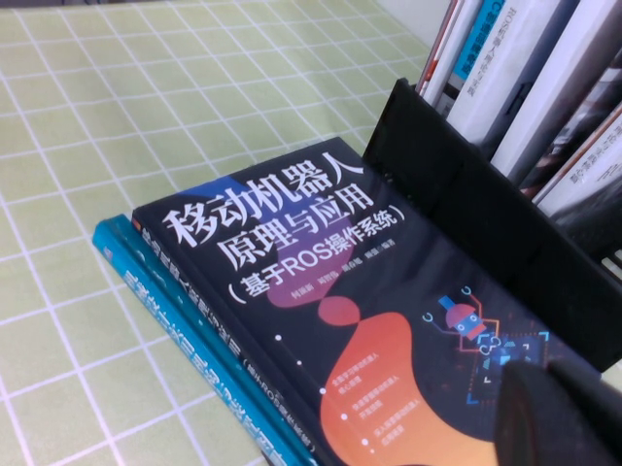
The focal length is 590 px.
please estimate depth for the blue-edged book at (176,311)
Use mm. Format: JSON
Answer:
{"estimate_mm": 329}
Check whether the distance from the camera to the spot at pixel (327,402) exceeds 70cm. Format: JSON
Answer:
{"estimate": false}
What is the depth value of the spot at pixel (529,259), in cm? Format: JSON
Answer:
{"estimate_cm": 39.6}
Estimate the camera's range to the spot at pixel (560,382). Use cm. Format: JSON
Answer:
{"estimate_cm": 10.2}
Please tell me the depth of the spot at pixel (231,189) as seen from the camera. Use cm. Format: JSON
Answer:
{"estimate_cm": 38.2}
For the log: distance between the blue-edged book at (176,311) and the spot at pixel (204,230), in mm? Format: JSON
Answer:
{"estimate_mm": 53}
